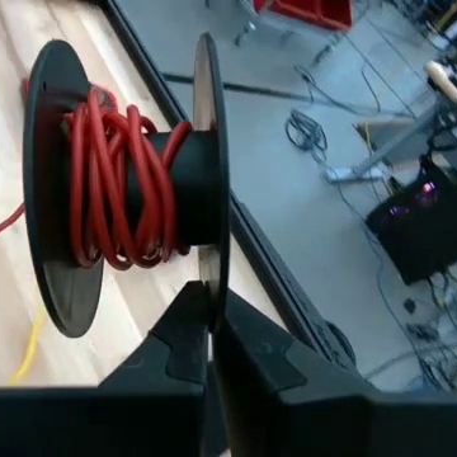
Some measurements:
Relative to where the hand is now, is the small round black reel located at (131, 191) left or right?
left
distance camera the small round black reel located at (131, 191)
Use inches.
4
What up/down adjustment of the end effector, in its own frame, centers it on the small round black reel located at (131, 191) in inches? Use signs: + is down.
-1
